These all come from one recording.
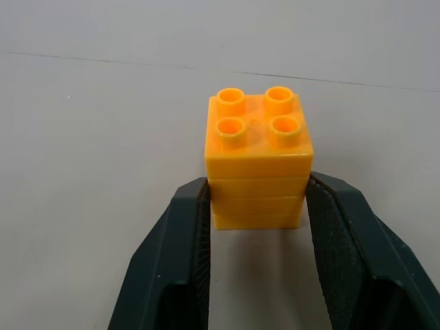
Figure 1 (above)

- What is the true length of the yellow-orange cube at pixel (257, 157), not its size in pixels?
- 1.8 inches
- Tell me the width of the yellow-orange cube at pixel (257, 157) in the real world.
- 1.2 inches
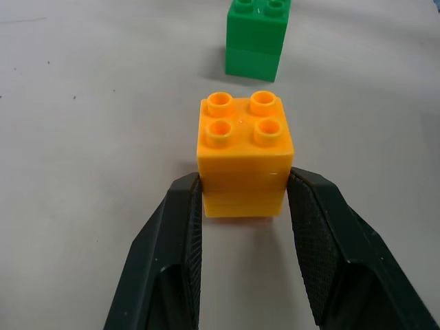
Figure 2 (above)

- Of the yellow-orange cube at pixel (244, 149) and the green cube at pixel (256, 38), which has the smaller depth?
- the yellow-orange cube
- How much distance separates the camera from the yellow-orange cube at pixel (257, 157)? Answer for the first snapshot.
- 3.4 inches
